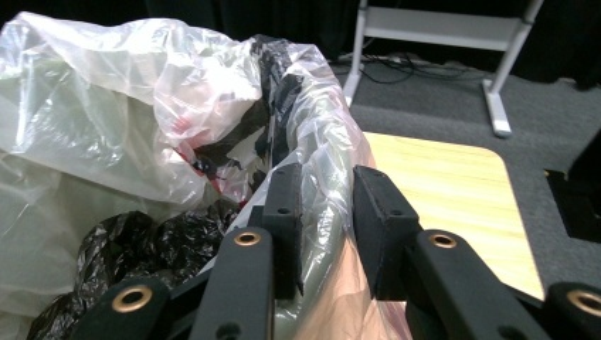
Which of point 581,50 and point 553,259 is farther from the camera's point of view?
point 581,50

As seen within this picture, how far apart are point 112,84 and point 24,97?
0.049 m

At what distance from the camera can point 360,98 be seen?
161.2 cm

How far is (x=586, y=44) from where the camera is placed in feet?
5.032

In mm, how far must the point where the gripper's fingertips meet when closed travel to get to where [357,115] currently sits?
1451

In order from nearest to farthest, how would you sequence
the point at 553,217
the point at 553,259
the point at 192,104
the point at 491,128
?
the point at 192,104 < the point at 553,259 < the point at 553,217 < the point at 491,128

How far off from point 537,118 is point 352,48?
101.4 cm

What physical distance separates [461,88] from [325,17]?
84.6 centimetres

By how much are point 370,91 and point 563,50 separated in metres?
0.987

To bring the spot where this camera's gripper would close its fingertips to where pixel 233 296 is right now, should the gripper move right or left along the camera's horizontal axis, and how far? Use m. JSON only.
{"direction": "left", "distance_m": 0.020}

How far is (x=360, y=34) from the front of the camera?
1562mm

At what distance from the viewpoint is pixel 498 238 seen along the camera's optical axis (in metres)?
0.316

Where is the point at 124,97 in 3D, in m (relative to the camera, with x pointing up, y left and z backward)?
(0.048, 0.115, -0.201)

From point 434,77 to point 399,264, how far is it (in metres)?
1.908

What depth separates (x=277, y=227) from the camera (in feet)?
0.245

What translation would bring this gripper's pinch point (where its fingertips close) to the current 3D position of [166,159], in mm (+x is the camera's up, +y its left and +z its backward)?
(14, 104, -107)

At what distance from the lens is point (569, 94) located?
1.608m

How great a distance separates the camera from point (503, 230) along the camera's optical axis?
323 mm

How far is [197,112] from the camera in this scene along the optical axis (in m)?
0.197

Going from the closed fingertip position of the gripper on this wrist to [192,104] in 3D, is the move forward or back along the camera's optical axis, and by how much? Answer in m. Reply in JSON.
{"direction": "forward", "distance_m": 0.085}

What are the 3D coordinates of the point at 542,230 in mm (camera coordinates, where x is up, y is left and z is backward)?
(-208, -830, -1047)

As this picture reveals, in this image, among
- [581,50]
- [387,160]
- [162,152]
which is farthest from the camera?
[581,50]

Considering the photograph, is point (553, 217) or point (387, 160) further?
point (553, 217)

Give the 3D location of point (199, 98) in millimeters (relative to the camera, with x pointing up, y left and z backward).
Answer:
(45, 64, -196)

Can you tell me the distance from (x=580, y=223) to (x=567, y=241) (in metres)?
0.097

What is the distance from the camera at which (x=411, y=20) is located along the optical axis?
1.502m
